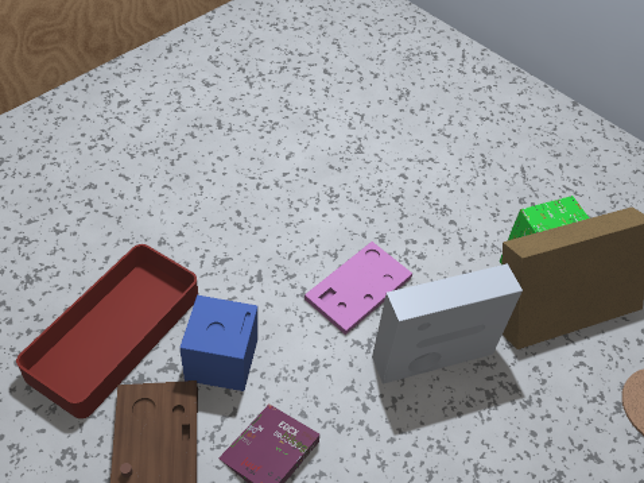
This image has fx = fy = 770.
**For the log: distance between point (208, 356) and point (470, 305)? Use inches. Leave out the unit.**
11.0

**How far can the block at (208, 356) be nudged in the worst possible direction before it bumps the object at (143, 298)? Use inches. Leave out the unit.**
1.1

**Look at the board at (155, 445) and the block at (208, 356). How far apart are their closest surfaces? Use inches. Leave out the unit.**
0.2

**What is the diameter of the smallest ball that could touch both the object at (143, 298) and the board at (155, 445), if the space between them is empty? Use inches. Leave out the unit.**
0.3

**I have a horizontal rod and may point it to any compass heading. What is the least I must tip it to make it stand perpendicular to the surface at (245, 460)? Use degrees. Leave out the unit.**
73

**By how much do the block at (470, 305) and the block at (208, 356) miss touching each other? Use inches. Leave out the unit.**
5.3

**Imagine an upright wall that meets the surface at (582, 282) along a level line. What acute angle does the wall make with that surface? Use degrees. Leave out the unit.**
24

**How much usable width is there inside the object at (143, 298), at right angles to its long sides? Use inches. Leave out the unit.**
3.4

